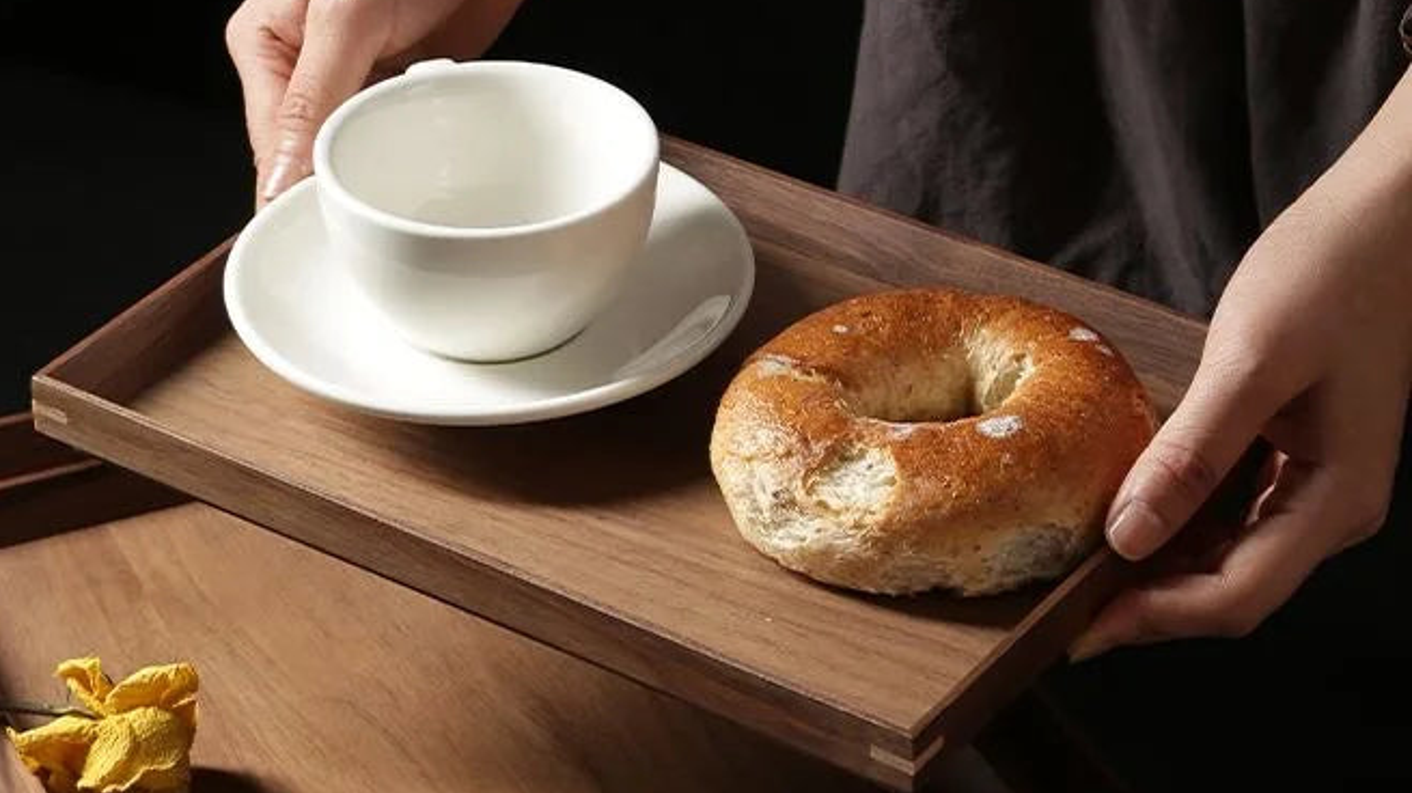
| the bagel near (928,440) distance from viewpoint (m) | 1.09 |
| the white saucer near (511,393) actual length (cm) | 15 |
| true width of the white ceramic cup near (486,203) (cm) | 10 |
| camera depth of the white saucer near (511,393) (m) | 1.16 |
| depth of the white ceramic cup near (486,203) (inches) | 48 |
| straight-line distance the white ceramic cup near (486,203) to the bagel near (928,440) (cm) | 19 |
